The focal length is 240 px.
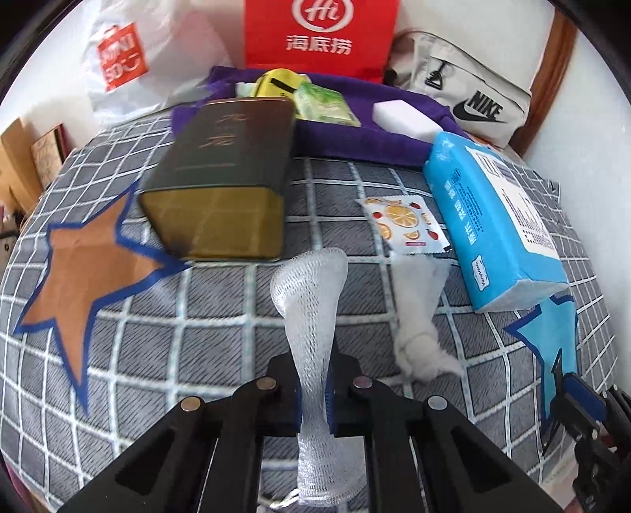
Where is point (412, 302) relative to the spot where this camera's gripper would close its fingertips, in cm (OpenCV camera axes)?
(6.3, -1.7, 1.0)

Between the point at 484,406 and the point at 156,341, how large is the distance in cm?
20.8

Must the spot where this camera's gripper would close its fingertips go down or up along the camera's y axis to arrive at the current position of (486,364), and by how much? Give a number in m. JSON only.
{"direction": "down", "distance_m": 0.027}

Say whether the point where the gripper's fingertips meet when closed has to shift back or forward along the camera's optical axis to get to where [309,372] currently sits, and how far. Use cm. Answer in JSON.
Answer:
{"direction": "back", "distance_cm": 5.2}

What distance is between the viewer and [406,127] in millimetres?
222

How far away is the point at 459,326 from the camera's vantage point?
14.0 cm

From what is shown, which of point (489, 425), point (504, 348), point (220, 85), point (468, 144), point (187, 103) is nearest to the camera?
point (489, 425)

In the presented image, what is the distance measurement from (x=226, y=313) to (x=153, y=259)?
0.068 metres

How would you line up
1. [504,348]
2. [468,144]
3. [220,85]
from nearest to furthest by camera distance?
[504,348]
[468,144]
[220,85]

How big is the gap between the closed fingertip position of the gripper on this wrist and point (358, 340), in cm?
2.6

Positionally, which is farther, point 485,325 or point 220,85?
point 220,85

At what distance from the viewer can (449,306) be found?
0.147 m

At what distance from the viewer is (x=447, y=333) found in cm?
13.6

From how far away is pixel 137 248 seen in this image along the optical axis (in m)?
0.142

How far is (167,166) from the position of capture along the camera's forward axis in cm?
10.2

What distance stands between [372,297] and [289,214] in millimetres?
82

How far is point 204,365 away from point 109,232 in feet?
0.459

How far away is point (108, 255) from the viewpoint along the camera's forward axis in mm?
135

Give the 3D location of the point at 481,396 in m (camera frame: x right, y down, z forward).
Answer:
(0.112, 0.081, 0.115)

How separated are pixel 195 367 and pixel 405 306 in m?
0.126

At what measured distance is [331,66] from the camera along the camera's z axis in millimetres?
275

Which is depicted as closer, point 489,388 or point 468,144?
point 489,388

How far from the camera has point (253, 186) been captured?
98 mm

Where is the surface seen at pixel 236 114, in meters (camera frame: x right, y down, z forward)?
(-0.051, -0.108, 0.132)

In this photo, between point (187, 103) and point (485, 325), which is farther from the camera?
point (187, 103)

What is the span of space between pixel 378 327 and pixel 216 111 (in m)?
0.182

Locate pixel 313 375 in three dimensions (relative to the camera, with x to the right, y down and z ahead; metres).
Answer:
(0.001, 0.035, 0.079)
